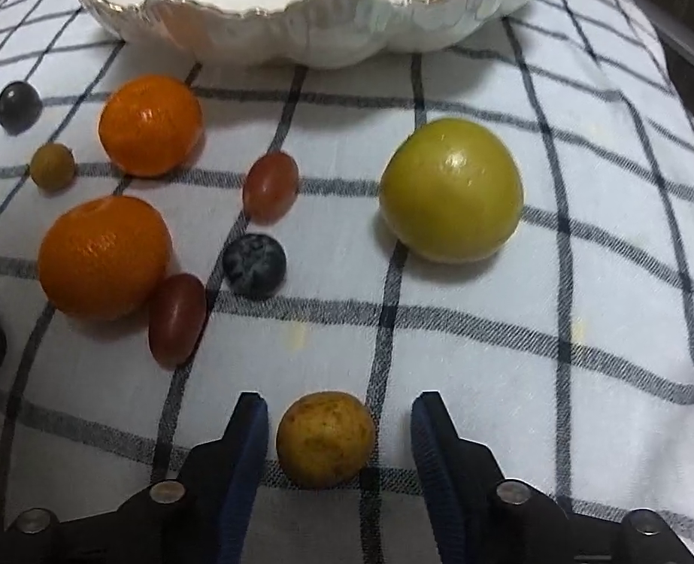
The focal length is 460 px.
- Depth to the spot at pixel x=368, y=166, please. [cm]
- 18.2cm
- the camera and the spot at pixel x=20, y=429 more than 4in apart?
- yes
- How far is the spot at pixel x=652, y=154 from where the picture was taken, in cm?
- 18.3cm
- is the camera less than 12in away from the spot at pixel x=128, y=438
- yes
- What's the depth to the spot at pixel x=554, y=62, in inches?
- 8.6in
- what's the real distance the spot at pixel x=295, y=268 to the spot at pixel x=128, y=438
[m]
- 0.080m
